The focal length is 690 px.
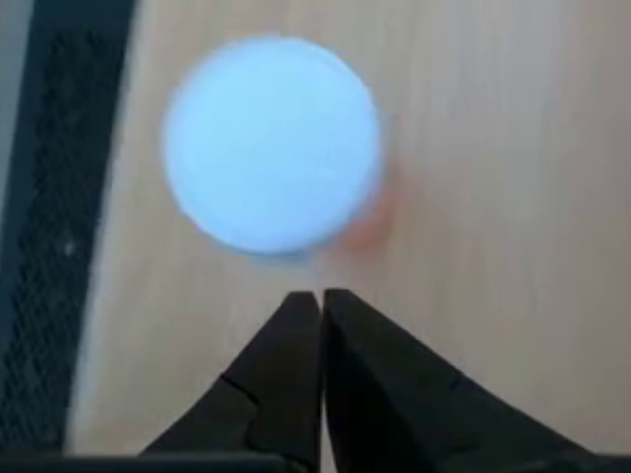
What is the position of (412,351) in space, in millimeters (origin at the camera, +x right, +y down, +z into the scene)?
(11, 14, 83)

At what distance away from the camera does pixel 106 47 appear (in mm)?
609

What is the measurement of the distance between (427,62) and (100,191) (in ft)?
1.690

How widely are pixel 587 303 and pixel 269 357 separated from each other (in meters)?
0.075

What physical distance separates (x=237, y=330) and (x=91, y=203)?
502 mm

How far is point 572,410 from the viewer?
130 millimetres

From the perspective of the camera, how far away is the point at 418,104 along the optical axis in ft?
0.451

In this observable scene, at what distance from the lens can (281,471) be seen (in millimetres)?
36

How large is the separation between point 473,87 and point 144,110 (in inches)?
2.74

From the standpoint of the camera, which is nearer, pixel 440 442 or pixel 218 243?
pixel 440 442

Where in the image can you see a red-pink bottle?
(273, 157)

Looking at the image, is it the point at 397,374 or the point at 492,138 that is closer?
the point at 397,374

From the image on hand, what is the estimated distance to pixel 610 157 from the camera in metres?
0.131

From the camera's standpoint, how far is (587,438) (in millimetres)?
130

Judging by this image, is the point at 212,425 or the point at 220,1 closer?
the point at 212,425

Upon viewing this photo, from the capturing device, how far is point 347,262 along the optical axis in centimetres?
13.8

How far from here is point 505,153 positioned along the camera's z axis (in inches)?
5.29

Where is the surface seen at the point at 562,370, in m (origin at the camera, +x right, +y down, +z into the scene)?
(0.045, 0.024, 0.131)
